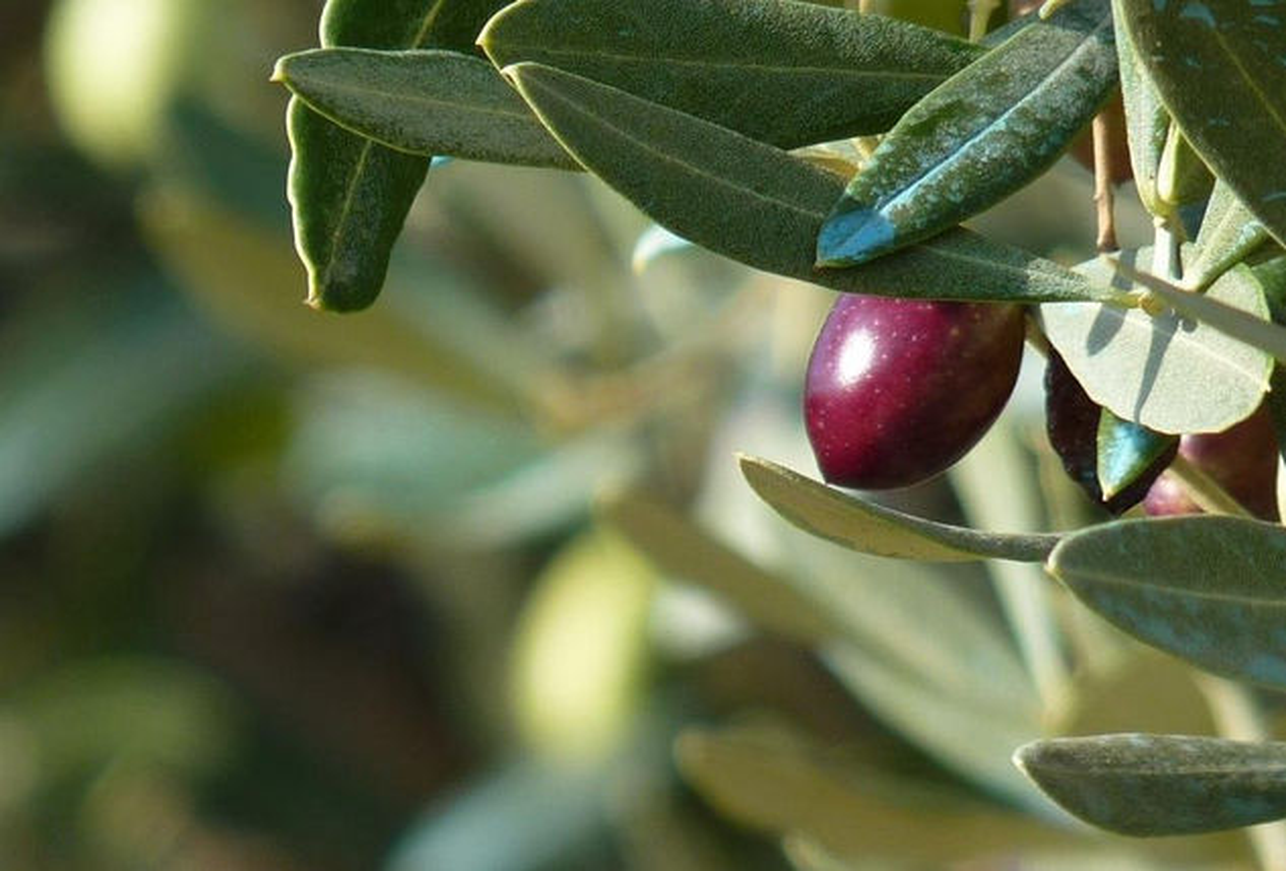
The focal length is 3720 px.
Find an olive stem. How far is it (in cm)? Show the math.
Pixel: (1104, 183)
Edges: (1100, 112), (1108, 250)
Span in the image = √((1108 − 1100)² + (250 − 112)²) = 138 px
Real span ≈ 1.2 cm
Depth = focal length × real span ÷ span in the image = 3720 × 1.2 ÷ 138 = 32.3 cm
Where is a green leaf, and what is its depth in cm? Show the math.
Pixel: (762, 197)
Edges: (506, 70), (1116, 295)
Span in the image = √((1116 − 506)² + (295 − 70)²) = 650 px
Real span ≈ 5.1 cm
Depth = focal length × real span ÷ span in the image = 3720 × 5.1 ÷ 650 = 29.2 cm
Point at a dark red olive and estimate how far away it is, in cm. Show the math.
Pixel: (907, 386)
Edges: (813, 443), (1020, 315)
Span in the image = √((1020 − 813)² + (443 − 315)²) = 243 px
Real span ≈ 2.1 cm
Depth = focal length × real span ÷ span in the image = 3720 × 2.1 ÷ 243 = 32.1 cm
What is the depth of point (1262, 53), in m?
0.281
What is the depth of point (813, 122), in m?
0.305
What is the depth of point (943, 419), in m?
0.319
